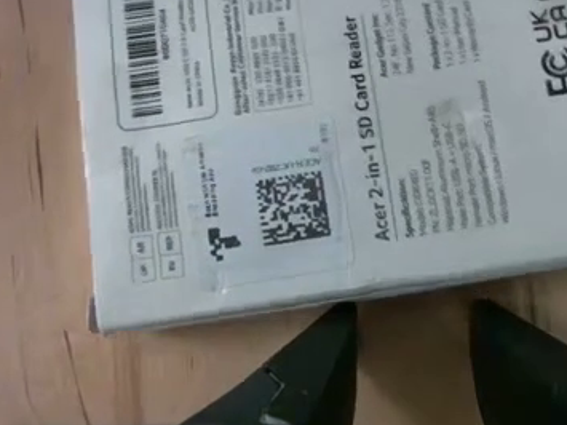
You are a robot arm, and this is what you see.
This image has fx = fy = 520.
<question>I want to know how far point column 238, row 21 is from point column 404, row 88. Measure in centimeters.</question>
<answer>3.3 centimeters.</answer>
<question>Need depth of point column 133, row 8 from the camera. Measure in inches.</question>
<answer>4.1 inches.</answer>
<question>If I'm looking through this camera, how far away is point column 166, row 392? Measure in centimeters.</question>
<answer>11.1 centimeters.</answer>
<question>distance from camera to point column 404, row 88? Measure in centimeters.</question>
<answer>8.9 centimeters.</answer>
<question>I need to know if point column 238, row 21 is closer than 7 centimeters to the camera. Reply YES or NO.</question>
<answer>NO.</answer>
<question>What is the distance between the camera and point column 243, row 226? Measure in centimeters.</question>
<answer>9.1 centimeters.</answer>
